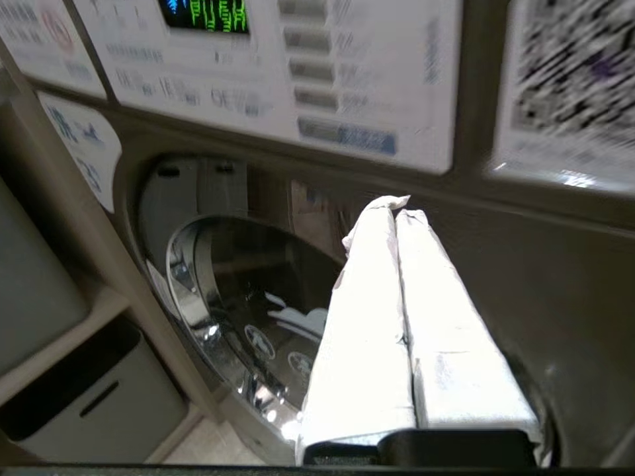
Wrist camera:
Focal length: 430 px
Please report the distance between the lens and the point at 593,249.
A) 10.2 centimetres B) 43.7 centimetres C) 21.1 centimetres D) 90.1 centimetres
C

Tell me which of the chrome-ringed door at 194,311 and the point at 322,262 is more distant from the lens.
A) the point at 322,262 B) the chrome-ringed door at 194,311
B

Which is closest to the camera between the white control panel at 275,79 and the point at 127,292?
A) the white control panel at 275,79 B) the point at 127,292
A

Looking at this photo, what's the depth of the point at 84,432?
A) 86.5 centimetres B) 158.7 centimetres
A

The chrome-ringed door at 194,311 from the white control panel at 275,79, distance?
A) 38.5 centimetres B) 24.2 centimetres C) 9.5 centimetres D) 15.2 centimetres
A

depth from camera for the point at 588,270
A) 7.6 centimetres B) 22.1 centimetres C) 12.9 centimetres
B

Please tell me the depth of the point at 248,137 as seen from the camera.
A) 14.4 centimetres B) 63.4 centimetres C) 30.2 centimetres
C

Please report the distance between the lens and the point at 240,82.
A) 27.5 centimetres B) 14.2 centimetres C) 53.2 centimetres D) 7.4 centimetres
A

